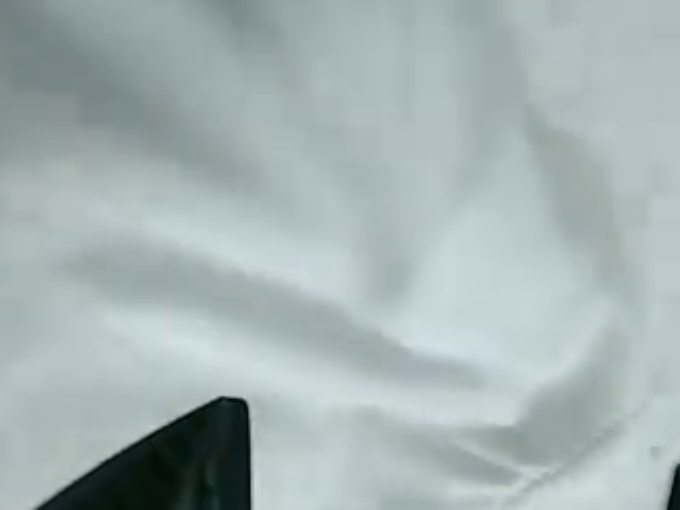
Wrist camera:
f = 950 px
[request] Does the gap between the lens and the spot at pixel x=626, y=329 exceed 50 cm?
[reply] no
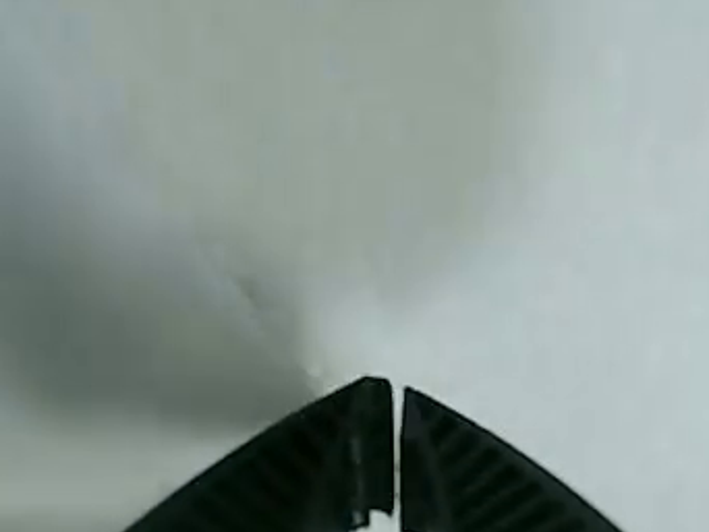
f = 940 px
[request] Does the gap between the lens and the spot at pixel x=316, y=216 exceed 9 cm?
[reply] yes
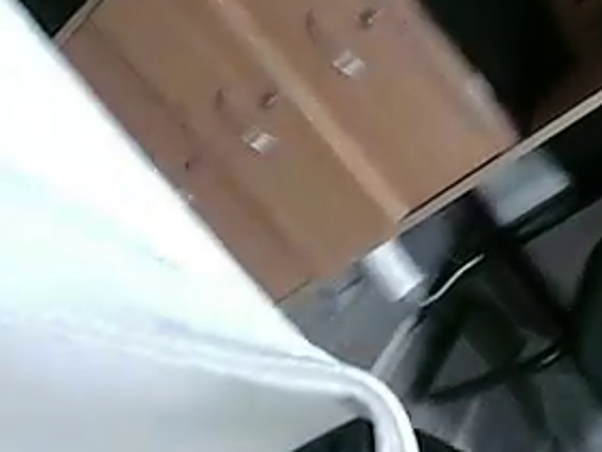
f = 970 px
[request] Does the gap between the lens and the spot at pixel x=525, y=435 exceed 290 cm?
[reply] no
